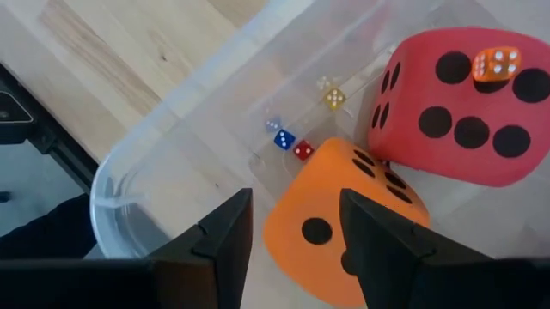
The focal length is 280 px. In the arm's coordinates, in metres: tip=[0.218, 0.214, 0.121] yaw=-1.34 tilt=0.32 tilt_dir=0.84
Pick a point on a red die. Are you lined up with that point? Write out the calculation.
Red die: pixel (468, 108)
Going straight down, the gripper lands at: (309, 178)
Error right in the image ~ 0.081 m
Error up in the image ~ 0.039 m
Image right, in the arm's axes = (cos(yaw), sin(yaw)) = (cos(-1.34), sin(-1.34)) = (0.229, -0.973)
Image up, in the arm's axes = (-sin(yaw), cos(yaw)) = (0.973, 0.229)
Move = error right * image right + error up * image up = 0.081 * (0.229, -0.973) + 0.039 * (0.973, 0.229) = (0.056, -0.070) m
New position = tip + move = (0.218, 0.214) + (0.056, -0.070) = (0.274, 0.144) m
Distance to move = sqrt(0.056**2 + (-0.070)**2) = 0.090 m
Lined up (within 0.02 m)? 0.090 >= 0.02, so no
